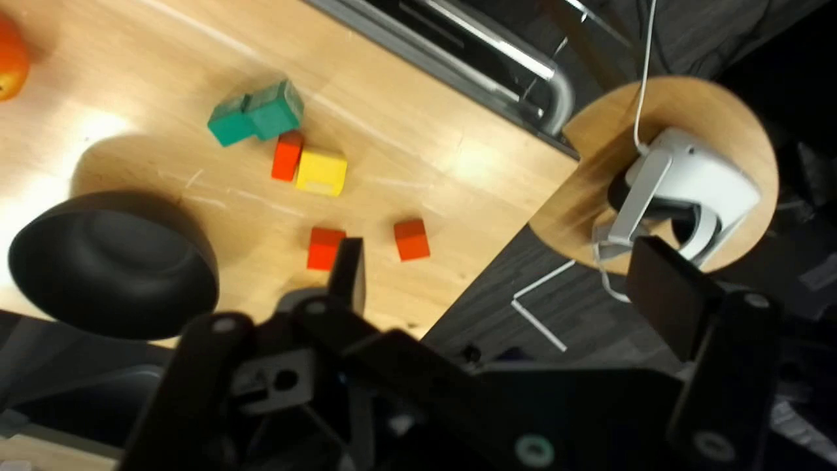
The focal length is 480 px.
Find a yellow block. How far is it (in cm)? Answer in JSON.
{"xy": [321, 175], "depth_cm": 42.5}
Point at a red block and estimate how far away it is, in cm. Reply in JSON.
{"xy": [327, 237], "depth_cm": 50.0}
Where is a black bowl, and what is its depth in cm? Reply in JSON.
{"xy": [114, 269], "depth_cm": 49.7}
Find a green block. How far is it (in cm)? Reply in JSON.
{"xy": [274, 108], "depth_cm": 37.2}
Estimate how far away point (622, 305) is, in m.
2.18
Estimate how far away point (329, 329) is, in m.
0.10
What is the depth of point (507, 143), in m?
0.47
